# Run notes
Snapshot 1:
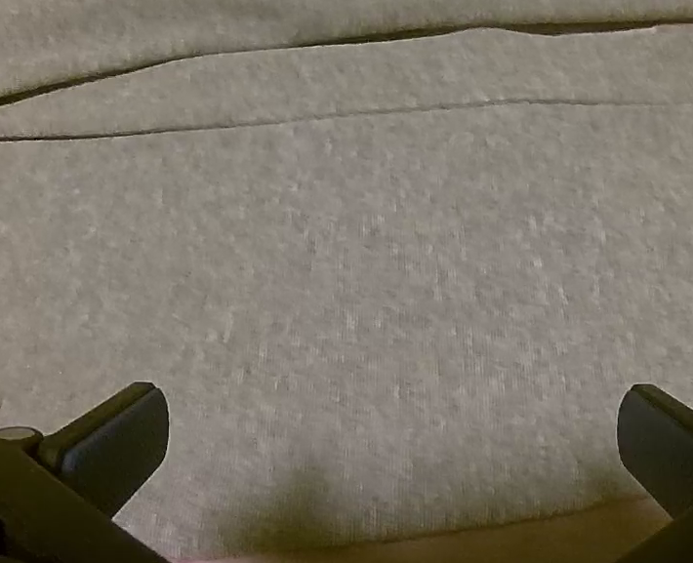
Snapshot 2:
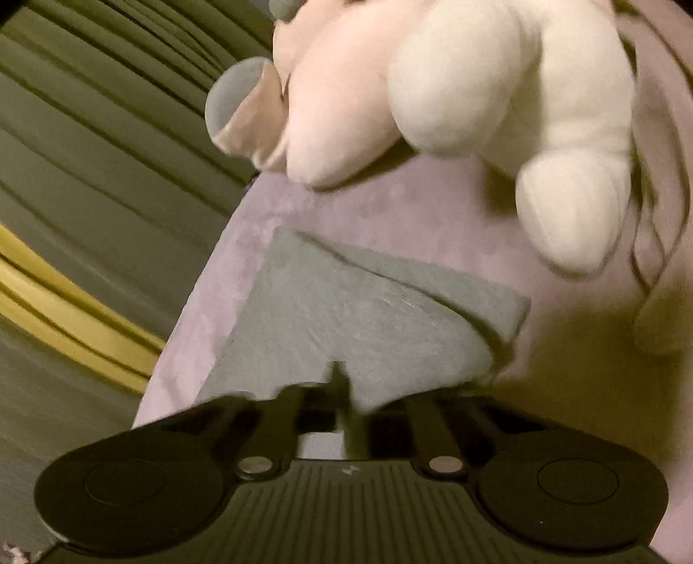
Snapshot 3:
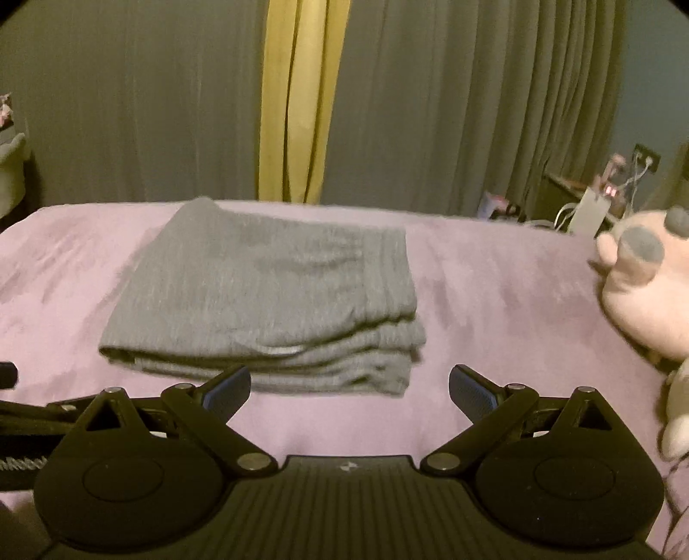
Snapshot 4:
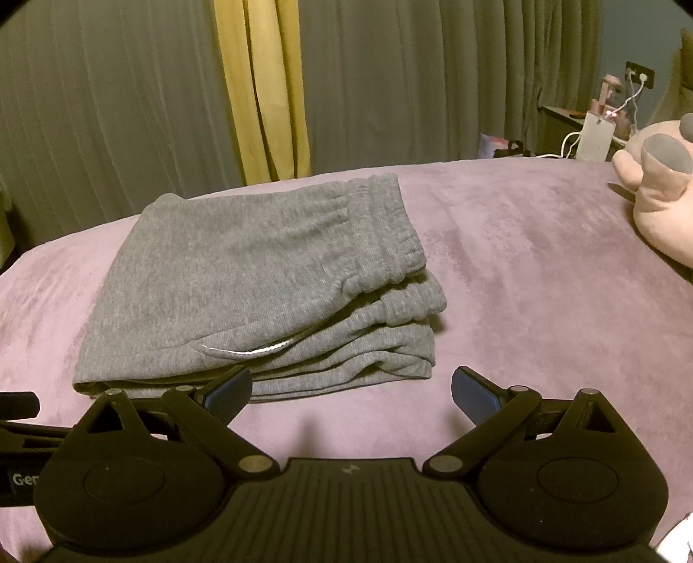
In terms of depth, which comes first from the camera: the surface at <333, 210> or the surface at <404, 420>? surface at <404, 420>
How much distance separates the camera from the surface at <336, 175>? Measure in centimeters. 52.1
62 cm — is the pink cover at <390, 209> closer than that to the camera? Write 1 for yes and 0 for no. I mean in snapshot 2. 1
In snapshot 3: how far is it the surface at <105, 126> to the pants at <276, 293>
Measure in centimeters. 130.5
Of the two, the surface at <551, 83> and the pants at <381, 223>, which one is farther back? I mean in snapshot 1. surface at <551, 83>
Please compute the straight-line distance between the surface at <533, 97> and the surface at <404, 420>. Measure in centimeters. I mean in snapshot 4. 142.4
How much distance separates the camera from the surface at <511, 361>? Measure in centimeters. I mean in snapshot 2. 14.1
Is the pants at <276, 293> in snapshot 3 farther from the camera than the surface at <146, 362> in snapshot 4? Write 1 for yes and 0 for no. 1
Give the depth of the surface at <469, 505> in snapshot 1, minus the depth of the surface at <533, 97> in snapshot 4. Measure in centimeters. -80.9
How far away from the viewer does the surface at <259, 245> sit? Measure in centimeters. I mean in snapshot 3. 38.0
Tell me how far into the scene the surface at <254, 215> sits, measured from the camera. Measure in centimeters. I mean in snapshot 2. 42.2
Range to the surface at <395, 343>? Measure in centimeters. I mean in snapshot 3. 29.4
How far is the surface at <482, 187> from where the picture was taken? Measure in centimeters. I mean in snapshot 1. 25.6
